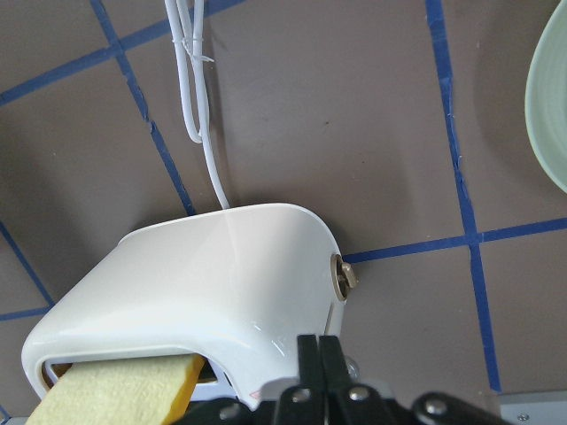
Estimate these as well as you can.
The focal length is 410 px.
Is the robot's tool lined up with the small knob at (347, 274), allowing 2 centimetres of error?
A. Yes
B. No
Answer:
B
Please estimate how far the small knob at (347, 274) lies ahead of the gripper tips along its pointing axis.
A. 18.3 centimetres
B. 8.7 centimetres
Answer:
A
